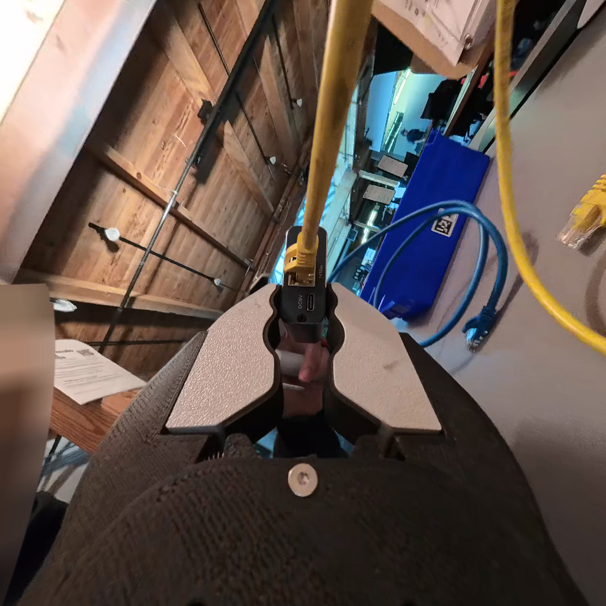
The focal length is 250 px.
Between the switch seen at column 303, row 296 and point column 270, row 519, the object deeper in the scene is the switch seen at column 303, row 296.
In this photo, of point column 77, row 240 and point column 547, row 368, the more distant one is point column 77, row 240.
Of point column 230, row 216 and point column 287, row 290, the more distant from the viewpoint is point column 230, row 216.
From the lens, point column 495, row 307 is about 20.2 centimetres away.
From the lens, point column 122, row 178 is about 258.0 centimetres away.
